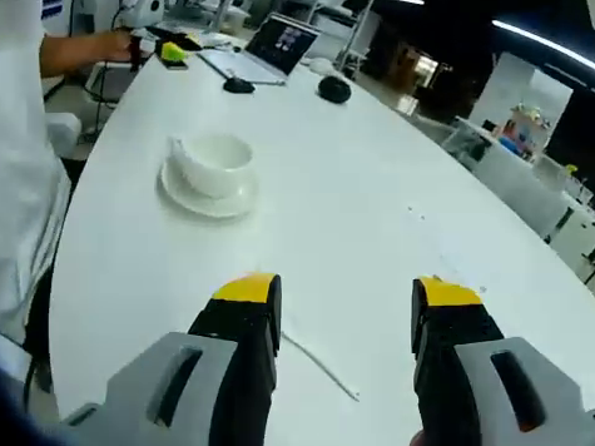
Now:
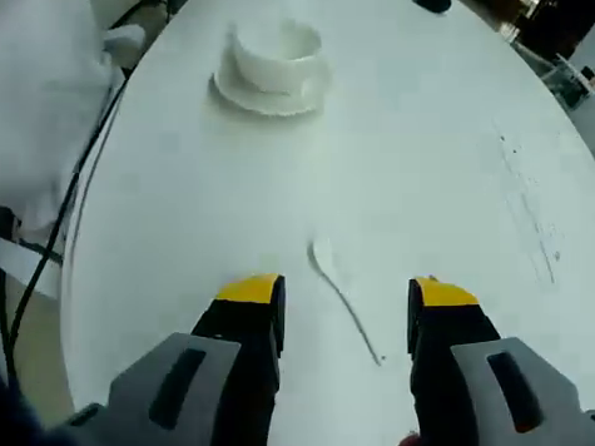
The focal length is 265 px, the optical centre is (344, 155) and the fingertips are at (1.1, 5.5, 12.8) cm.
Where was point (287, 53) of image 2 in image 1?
[225, 162]
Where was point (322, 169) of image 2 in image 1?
[265, 258]
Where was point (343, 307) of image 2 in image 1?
[308, 358]
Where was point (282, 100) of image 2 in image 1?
[223, 203]
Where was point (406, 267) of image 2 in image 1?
[357, 325]
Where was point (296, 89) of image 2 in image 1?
[234, 193]
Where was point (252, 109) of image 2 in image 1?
[197, 211]
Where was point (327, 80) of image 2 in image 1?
[257, 181]
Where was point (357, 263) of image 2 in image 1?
[313, 325]
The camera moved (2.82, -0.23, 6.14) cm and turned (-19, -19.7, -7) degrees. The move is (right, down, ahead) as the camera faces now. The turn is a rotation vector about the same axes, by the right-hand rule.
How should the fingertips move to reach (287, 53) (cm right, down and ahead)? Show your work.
Same point in image 1: (225, 162)
Lens distortion: too large to triangulate
Estimated depth ~ 30.7 cm
Right of the camera ~ -7.1 cm
Down from the camera ~ -12.8 cm
Offset = (right, down, depth) - fingertips = (-7.1, -12.8, 30.7) - (1.1, 5.5, 12.8) = (-8.2, -18.3, 17.9) cm
If I closed now, would that point be between the fingertips? no
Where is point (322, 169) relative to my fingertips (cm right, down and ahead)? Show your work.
Same point in image 1: (265, 258)
Lens distortion: too large to triangulate
Estimated depth ~ 27.2 cm
Right of the camera = (x - centre x) * depth / focal length = (322 - 344) * 27.2 / 265 = -2.3 cm
Down from the camera = (y - centre y) * depth / focal length = (169 - 155) * 27.2 / 265 = 1.4 cm
Offset = (right, down, depth) - fingertips = (-2.3, 1.4, 27.2) - (1.1, 5.5, 12.8) = (-3.4, -4.1, 14.4) cm
If I closed now, would that point be between the fingertips? no
